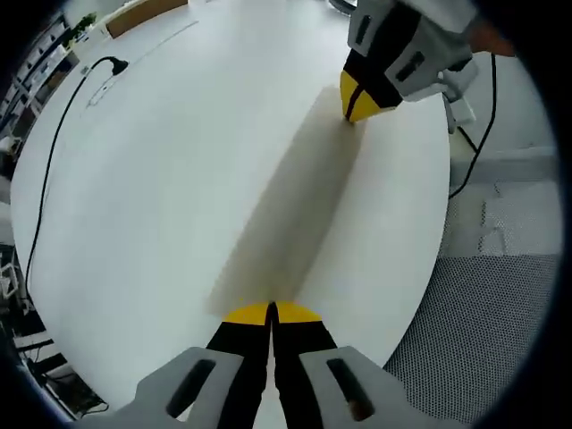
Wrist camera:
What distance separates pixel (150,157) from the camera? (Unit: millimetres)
Around 158 mm.
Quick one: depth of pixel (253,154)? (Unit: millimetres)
Around 167 mm.
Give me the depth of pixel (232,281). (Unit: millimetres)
Around 147 mm.
